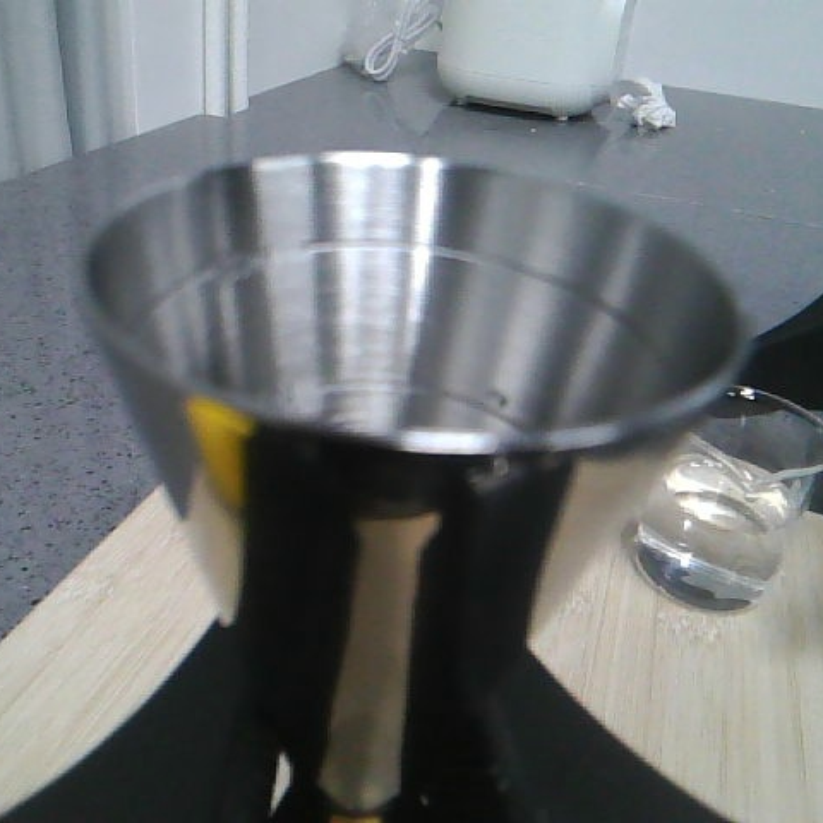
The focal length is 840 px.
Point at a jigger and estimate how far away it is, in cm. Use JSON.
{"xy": [412, 378], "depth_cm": 12.1}
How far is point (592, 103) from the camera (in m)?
0.966
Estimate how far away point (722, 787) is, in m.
0.223
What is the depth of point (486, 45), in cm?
94.4
